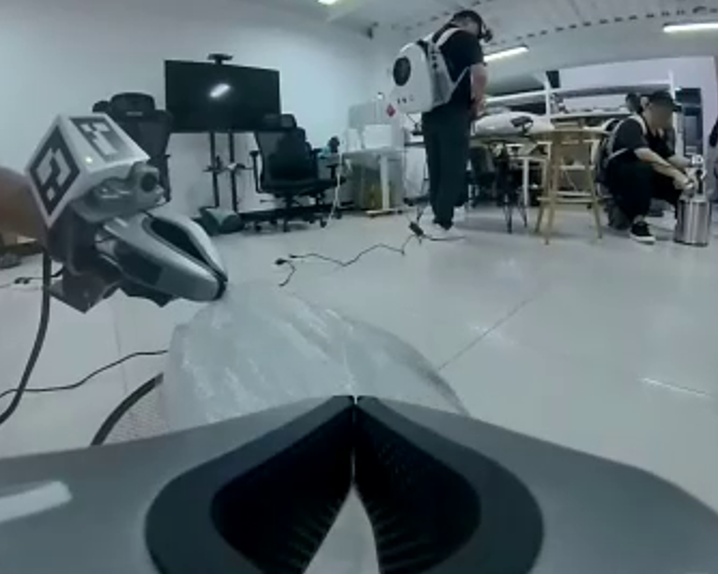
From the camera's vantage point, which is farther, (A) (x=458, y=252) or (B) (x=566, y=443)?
(A) (x=458, y=252)

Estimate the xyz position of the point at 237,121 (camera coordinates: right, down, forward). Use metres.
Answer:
(-1.261, -1.681, 2.948)

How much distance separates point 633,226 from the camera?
1.850 metres

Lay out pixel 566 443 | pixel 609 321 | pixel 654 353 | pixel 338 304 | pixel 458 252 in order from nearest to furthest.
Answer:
pixel 566 443 < pixel 654 353 < pixel 609 321 < pixel 338 304 < pixel 458 252

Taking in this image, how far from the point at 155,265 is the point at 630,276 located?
1.635 m

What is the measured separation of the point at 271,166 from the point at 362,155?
1323mm

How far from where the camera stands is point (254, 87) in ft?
9.679

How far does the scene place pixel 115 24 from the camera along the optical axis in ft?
6.943

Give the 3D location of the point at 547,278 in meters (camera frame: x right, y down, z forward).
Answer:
(0.782, -0.022, 1.242)

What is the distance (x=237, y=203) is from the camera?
342.7cm

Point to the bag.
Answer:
[265, 355]

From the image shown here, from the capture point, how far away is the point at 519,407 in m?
0.560

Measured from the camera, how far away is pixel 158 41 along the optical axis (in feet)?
8.036

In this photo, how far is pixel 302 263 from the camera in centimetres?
169.8

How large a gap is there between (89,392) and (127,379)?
96mm

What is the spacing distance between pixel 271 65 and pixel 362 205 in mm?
2145

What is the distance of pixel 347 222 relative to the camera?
315.3 cm

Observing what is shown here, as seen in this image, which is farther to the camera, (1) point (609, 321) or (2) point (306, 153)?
(2) point (306, 153)
